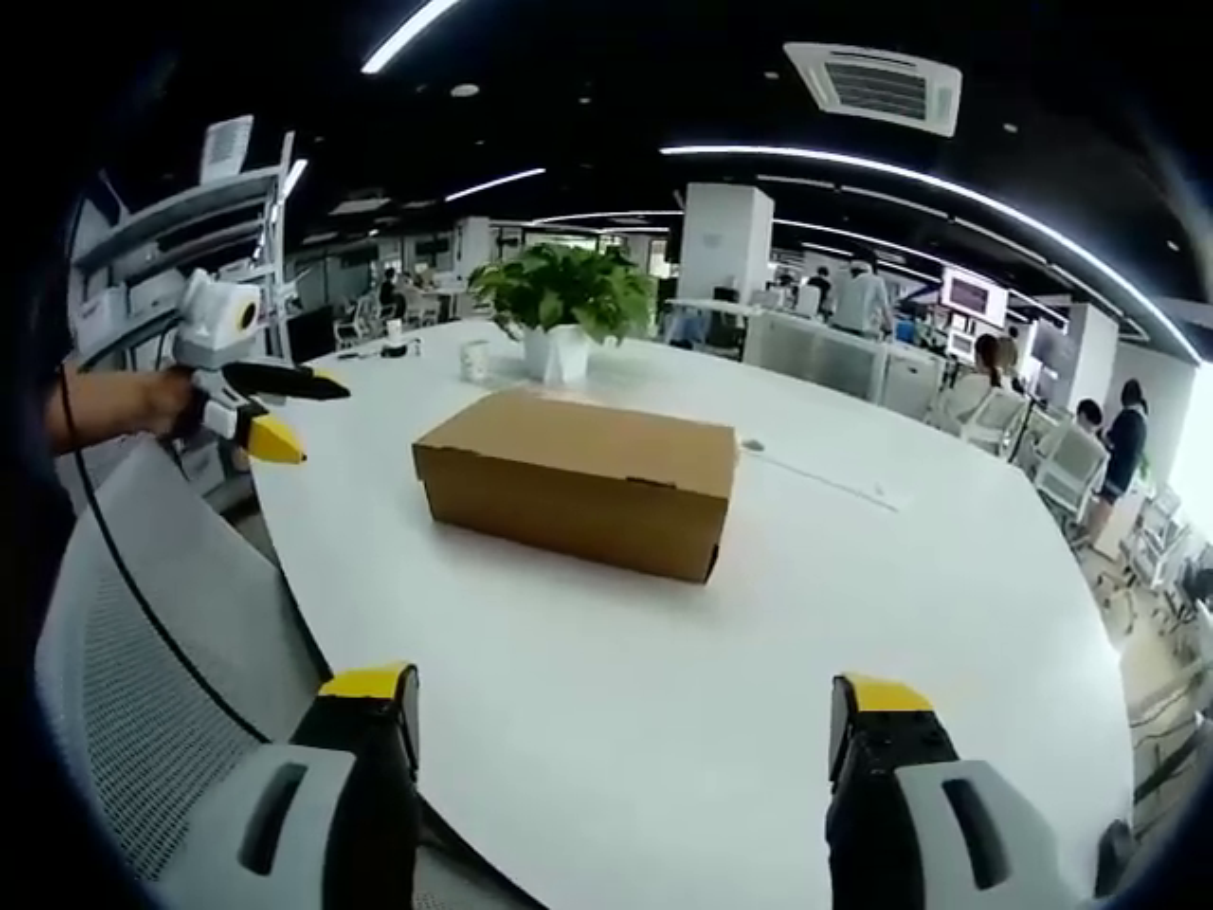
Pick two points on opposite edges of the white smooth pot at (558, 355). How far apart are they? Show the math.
Real size ≈ 13.6 cm
Edges: (526, 357), (589, 352)
Size in the image = √((589 − 526)² + (357 − 352)²) = 63 px
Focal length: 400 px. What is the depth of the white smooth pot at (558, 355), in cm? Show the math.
Depth = focal length × real size ÷ size in the image = 400 × 13.6 ÷ 63 = 86.3 cm
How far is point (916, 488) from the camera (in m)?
0.530
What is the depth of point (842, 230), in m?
4.595
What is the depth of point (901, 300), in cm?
470.7
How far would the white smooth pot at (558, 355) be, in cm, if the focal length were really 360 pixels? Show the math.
Depth = focal length × real size ÷ size in the image = 360 × 13.6 ÷ 63 = 77.7 cm
